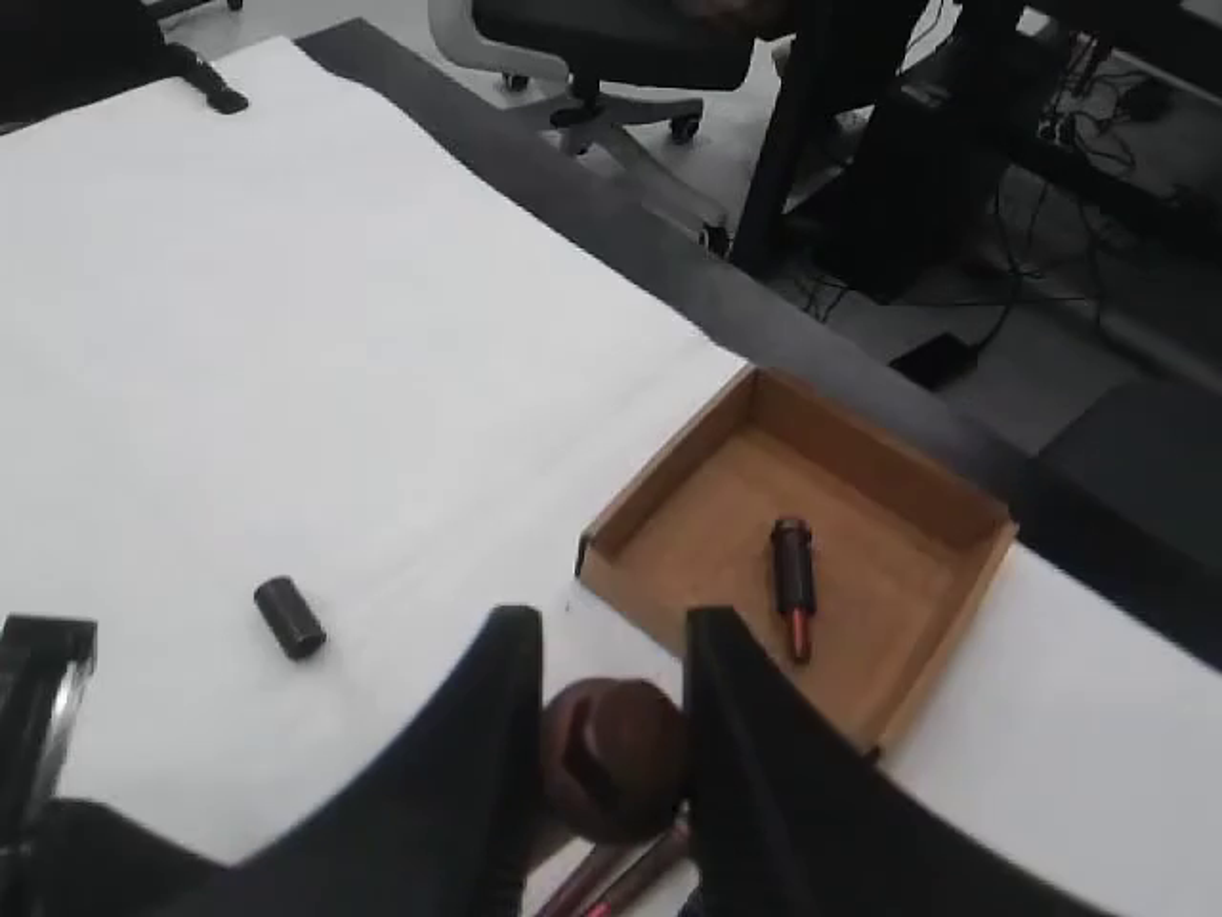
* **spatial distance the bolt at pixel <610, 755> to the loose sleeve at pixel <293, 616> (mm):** 326
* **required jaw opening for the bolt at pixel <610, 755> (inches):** 0.7
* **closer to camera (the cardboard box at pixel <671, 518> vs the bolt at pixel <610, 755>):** bolt
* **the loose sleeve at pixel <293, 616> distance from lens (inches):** 15.8
